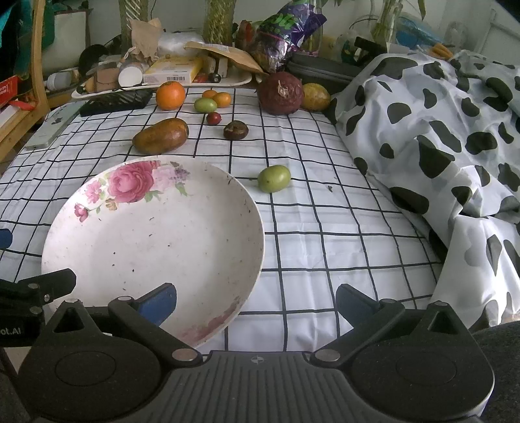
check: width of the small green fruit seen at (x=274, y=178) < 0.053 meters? yes
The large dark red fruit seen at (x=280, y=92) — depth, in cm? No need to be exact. 33
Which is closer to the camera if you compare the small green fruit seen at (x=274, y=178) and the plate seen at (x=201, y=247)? plate
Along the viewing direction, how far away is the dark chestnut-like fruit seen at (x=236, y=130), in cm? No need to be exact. 31
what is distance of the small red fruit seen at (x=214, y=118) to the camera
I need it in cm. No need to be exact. 33
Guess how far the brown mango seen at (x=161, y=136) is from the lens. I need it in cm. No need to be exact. 27
